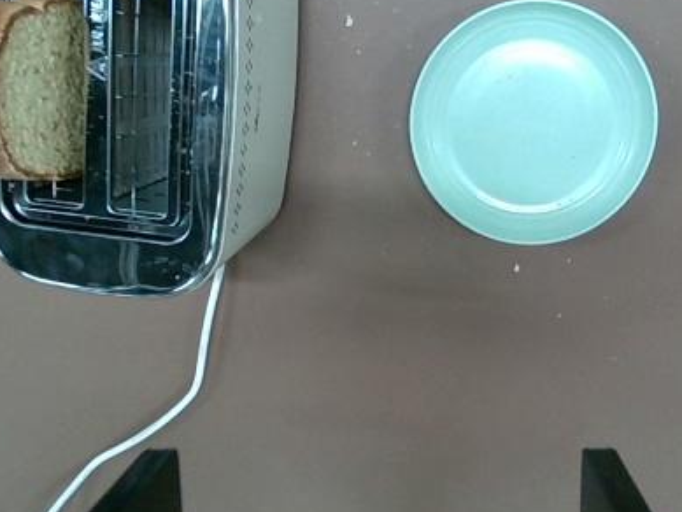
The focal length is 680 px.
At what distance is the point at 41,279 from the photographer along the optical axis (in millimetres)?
453

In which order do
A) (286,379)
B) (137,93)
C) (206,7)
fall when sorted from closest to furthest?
(206,7) → (137,93) → (286,379)

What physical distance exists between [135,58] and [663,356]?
1.617ft

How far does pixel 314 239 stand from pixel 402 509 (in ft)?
0.918

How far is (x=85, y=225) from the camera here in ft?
1.443

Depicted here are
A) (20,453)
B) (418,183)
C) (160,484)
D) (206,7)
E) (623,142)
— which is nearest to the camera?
(160,484)

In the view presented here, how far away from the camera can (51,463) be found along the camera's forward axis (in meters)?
0.718

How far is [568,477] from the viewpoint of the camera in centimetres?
63.5

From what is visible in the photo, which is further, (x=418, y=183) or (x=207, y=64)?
(x=418, y=183)

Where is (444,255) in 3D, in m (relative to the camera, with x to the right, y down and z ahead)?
(0.092, -0.001, 0.593)

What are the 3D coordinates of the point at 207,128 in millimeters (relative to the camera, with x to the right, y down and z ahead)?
(-77, -76, 408)

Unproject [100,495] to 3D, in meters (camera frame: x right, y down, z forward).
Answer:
(-0.233, 0.234, 0.720)

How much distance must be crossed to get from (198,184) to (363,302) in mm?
239

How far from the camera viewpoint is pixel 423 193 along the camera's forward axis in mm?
580

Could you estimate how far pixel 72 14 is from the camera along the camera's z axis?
1.362ft

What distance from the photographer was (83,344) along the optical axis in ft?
2.212

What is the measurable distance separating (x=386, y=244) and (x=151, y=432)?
29.3 centimetres

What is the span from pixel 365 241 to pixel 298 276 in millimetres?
69

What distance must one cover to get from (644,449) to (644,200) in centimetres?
23.8

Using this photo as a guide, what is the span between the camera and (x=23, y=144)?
0.398 meters

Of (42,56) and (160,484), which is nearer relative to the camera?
(160,484)

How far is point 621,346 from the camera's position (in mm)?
590

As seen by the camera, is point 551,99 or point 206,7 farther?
point 551,99
